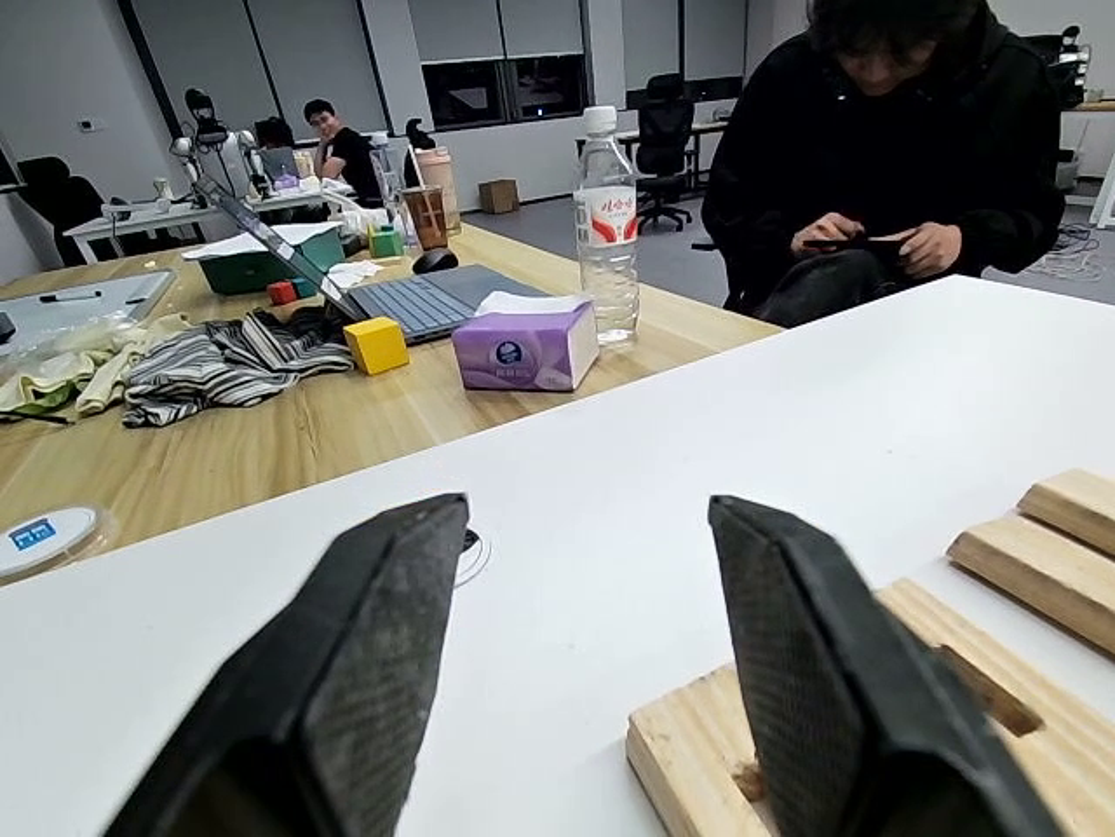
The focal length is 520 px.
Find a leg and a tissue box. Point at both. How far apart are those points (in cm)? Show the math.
Leg: at (826, 286), depth ≈ 80.0 cm
Tissue box: at (535, 353), depth ≈ 48.3 cm
Difference in the image plane ≈ 44.8 cm
Depth difference = 80.0 - 48.3 = 31.7 cm
Distance = √(difference in the image plane² + depth difference²) = √(44.8² + 31.7²) = 54.9 cm
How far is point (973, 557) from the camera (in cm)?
24.7
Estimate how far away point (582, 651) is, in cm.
23.9
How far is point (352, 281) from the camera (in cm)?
94.4
